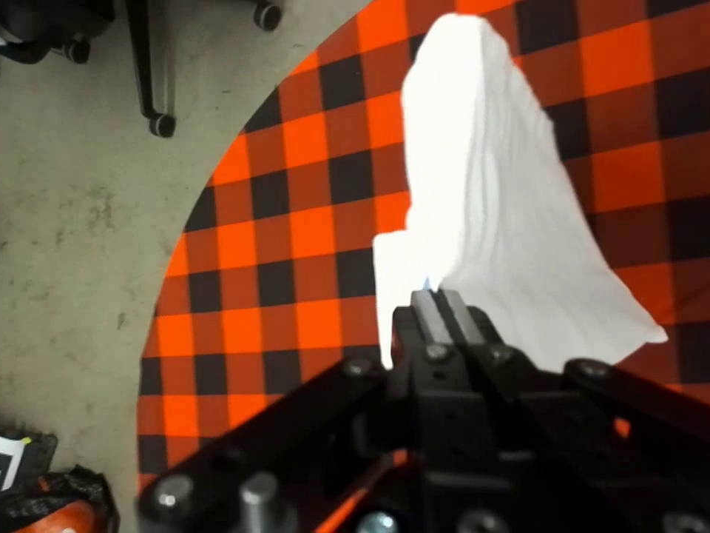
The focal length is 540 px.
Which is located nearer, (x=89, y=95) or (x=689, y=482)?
(x=689, y=482)

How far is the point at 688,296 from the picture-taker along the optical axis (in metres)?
0.37

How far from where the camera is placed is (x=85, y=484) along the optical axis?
1640 mm

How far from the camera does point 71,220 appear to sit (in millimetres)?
1705

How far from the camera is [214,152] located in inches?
58.74

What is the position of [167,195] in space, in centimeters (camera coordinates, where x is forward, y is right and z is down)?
(155.5, -54.5, -20.8)

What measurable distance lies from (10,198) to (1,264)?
0.24 m

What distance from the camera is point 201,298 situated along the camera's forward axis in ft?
1.77

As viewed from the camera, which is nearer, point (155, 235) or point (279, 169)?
point (279, 169)

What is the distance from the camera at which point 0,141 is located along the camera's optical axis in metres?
1.84

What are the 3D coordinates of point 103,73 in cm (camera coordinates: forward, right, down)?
(163.9, -77.3, -59.3)

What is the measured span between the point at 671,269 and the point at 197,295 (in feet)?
1.34

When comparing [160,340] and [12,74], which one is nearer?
[160,340]

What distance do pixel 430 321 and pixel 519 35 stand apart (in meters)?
0.34

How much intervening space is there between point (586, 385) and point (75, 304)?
1.85m

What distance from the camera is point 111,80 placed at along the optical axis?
162.9 centimetres

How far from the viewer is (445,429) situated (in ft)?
0.31
